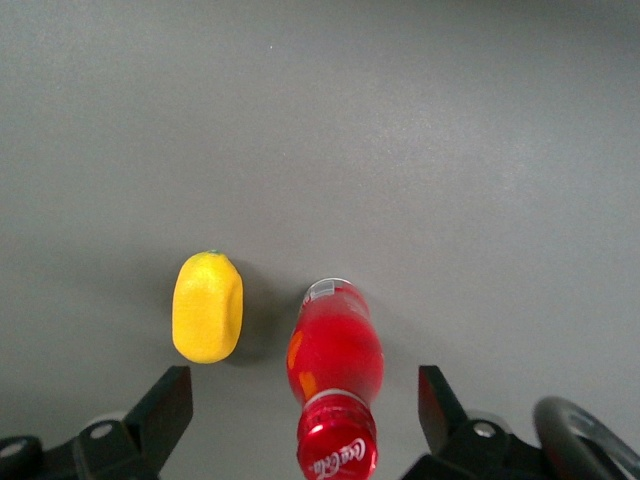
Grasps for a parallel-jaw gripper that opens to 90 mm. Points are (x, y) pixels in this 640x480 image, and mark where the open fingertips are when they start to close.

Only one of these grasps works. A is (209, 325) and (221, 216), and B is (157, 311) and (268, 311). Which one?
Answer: B

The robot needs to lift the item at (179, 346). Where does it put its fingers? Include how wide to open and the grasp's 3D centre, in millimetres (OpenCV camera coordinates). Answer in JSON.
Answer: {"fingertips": [[170, 300], [256, 304]], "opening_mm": 62, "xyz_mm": [-81, 45, 280]}

